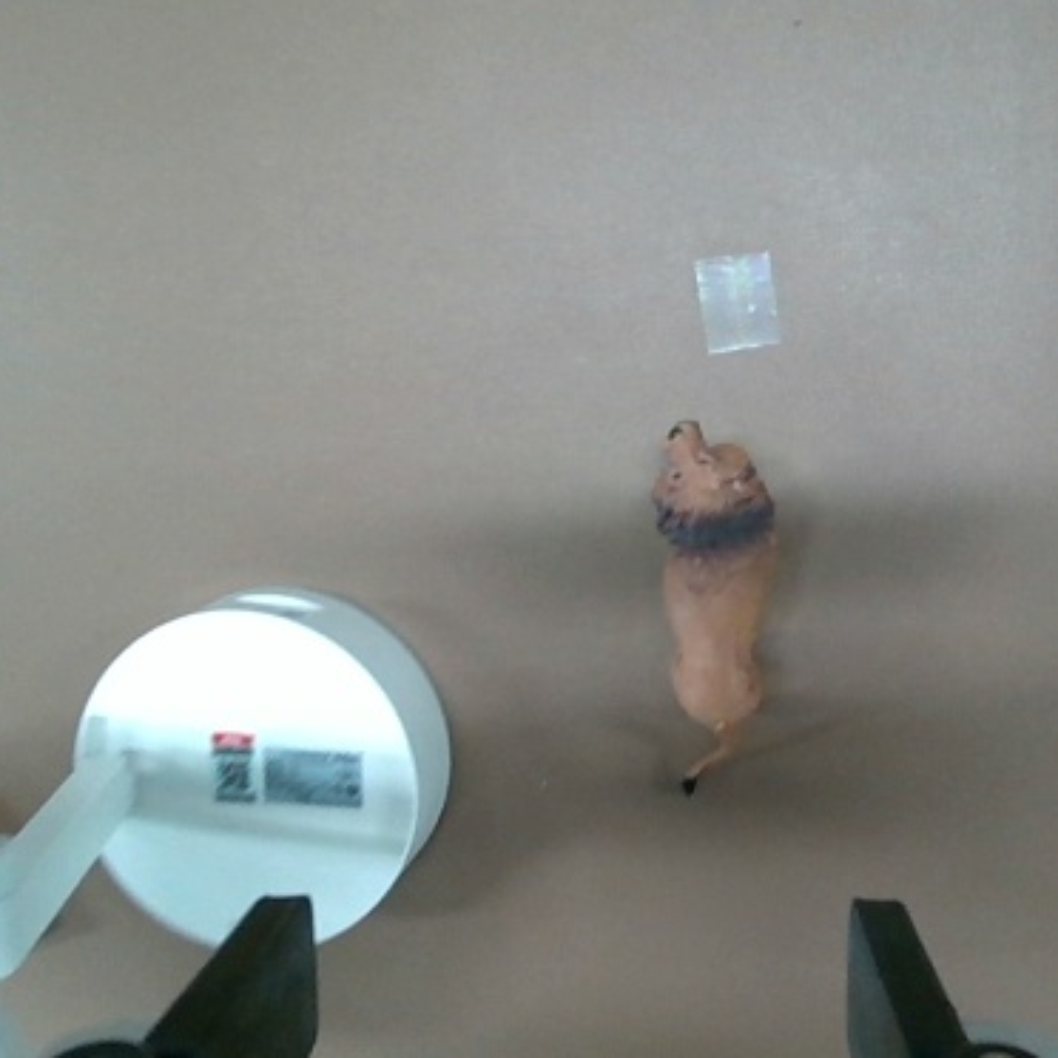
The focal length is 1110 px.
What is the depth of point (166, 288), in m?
0.371
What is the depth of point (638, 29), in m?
0.343
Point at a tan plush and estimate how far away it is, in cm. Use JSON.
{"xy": [715, 510], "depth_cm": 29.0}
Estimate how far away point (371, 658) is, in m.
0.356
